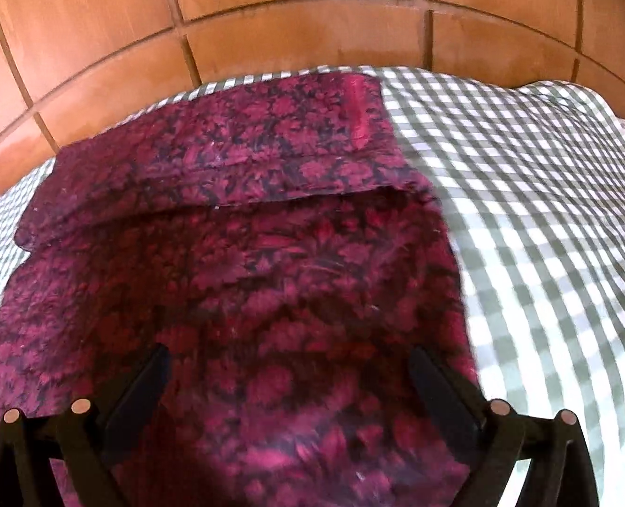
How far back from the lens is the dark red floral garment at pixel x=232, y=281? Answer: around 15.5 centimeters
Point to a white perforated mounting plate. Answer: not found
